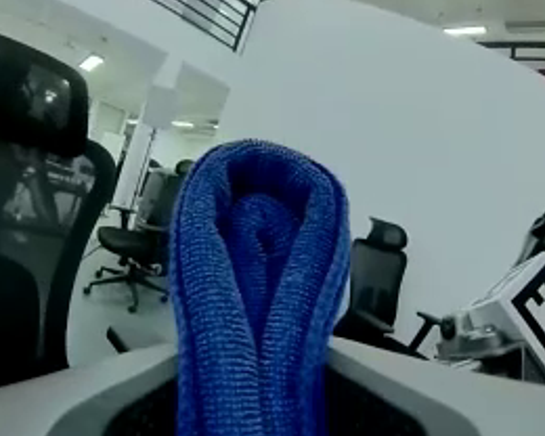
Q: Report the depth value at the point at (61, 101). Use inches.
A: 19.1 in
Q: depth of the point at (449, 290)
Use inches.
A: 72.3 in
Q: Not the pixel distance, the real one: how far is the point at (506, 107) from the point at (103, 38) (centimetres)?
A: 414.1 cm
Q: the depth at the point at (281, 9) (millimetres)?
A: 3471 mm
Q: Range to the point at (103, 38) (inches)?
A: 124.9 in
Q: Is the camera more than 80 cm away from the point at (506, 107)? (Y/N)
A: Y
